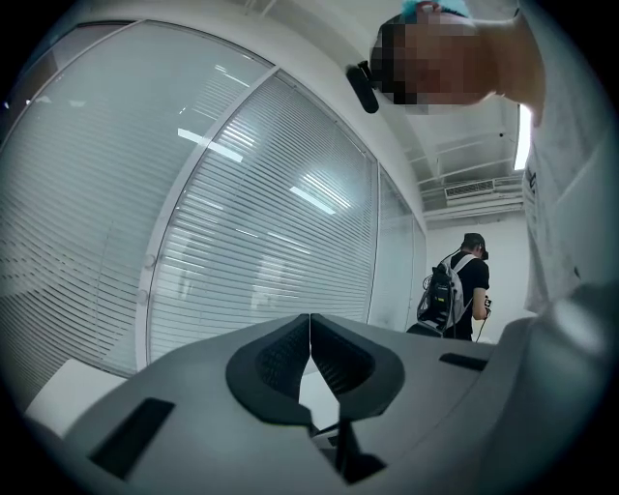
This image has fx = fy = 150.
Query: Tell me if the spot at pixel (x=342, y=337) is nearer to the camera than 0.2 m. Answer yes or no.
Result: yes
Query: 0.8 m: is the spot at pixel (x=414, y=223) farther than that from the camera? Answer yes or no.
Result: yes
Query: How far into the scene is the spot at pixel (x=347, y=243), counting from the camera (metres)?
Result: Estimated at 0.791 m.
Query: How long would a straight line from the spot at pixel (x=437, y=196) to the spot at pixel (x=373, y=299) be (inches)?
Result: Approximately 116.0 in.
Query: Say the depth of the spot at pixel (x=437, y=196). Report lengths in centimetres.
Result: 233.5 cm from the camera.
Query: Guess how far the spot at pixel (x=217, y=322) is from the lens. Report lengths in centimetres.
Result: 38.5 cm or so.
